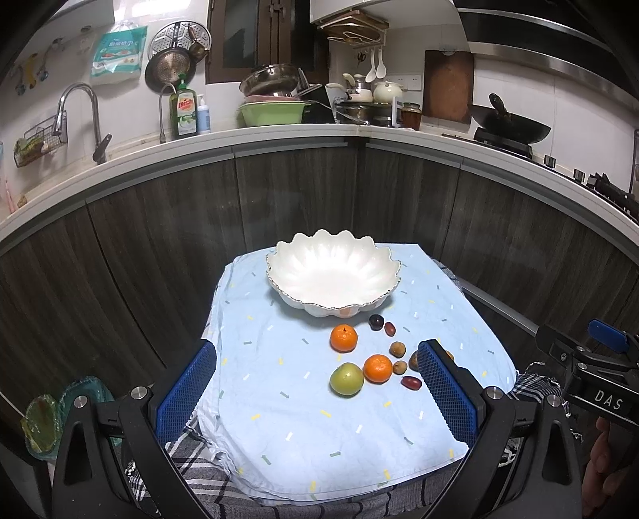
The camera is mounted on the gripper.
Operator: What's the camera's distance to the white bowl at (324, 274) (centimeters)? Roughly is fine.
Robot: about 57 centimeters
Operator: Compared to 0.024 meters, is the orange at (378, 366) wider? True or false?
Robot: true
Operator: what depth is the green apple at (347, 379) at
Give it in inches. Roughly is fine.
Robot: about 12 inches
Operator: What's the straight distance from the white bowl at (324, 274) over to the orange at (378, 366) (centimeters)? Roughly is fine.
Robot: about 28 centimeters
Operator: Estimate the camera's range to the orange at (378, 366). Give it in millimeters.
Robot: about 333 millimeters
